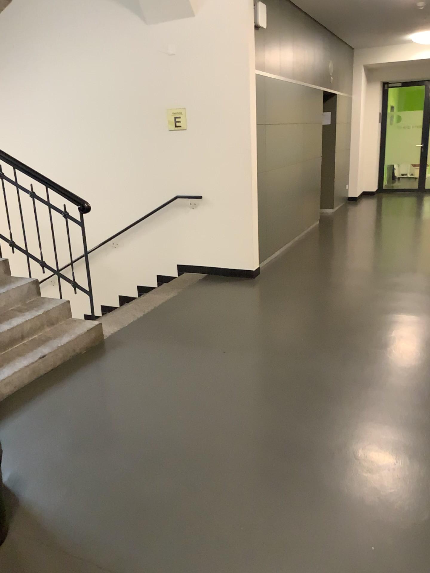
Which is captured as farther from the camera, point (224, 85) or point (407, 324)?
point (224, 85)

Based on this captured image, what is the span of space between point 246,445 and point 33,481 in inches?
40.3

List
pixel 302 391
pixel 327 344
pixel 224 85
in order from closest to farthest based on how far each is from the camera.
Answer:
pixel 302 391 < pixel 327 344 < pixel 224 85

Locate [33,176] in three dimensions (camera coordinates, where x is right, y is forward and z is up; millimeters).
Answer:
(-1360, 3590, 780)

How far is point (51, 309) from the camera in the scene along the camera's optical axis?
3770 mm

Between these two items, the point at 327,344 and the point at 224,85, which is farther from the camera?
the point at 224,85

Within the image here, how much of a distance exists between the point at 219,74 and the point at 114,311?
258 cm

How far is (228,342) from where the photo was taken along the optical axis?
11.9 feet

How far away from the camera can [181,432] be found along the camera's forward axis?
99.6 inches

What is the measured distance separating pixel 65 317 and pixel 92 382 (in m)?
0.90

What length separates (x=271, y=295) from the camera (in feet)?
15.2

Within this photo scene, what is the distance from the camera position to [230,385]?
2994 millimetres

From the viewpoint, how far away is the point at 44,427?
2.61m

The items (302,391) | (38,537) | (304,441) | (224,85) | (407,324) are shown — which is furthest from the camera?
(224,85)

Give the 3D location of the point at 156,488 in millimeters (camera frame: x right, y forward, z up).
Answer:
(-256, 2127, -928)

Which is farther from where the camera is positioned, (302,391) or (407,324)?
(407,324)

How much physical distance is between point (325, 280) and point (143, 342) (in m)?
2.19

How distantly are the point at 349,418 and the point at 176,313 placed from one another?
207cm

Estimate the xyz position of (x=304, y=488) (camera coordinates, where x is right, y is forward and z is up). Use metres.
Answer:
(0.40, 2.09, -0.91)

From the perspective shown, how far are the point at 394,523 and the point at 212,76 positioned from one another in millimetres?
4284

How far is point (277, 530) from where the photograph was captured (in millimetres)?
1868

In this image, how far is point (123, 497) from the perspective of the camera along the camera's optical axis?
2.08 metres

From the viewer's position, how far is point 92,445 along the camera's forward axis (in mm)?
2441
